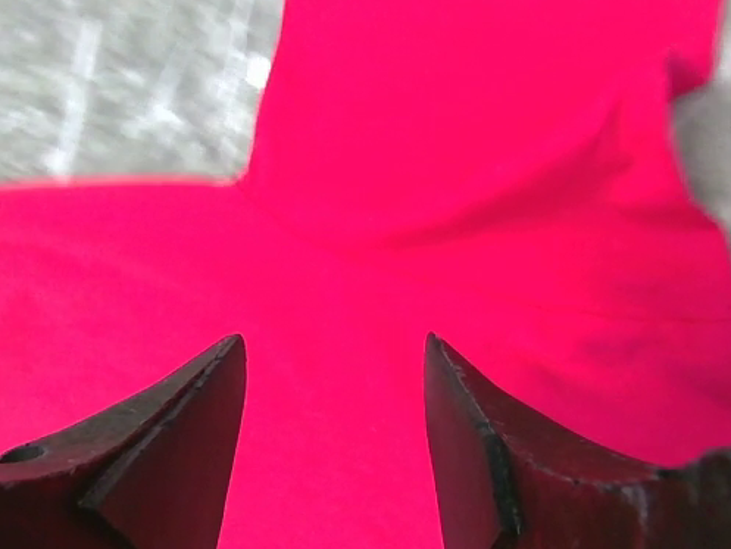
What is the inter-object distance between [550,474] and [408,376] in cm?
19.5

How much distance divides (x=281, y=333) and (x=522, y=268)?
0.116 meters

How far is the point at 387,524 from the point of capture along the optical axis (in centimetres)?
26.4

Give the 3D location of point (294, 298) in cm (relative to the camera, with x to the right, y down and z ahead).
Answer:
(-3.3, 1.1, 27.3)

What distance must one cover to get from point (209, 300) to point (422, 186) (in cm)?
12.4

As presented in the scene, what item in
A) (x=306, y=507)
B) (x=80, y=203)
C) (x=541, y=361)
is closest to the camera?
(x=541, y=361)

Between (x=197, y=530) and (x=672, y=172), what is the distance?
19.0cm

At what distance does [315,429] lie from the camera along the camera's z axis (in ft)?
0.898

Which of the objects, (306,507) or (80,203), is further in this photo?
(80,203)

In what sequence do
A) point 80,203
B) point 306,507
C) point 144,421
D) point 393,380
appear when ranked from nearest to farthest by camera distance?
1. point 144,421
2. point 393,380
3. point 306,507
4. point 80,203

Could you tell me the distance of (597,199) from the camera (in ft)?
0.716

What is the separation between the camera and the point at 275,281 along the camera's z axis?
0.908ft

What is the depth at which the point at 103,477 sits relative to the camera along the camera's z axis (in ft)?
0.222

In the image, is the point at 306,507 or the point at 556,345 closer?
the point at 556,345

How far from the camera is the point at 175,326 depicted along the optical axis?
300 millimetres

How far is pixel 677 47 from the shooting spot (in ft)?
0.672

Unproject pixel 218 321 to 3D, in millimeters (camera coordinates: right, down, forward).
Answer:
(-74, 24, 289)

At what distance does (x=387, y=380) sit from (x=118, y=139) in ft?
0.640

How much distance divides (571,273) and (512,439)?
156 mm

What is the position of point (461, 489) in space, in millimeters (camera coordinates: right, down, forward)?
(16, 35, 95)

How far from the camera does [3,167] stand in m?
0.350

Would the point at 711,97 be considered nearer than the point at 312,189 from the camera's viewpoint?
Yes

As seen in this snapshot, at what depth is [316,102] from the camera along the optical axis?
0.261 metres
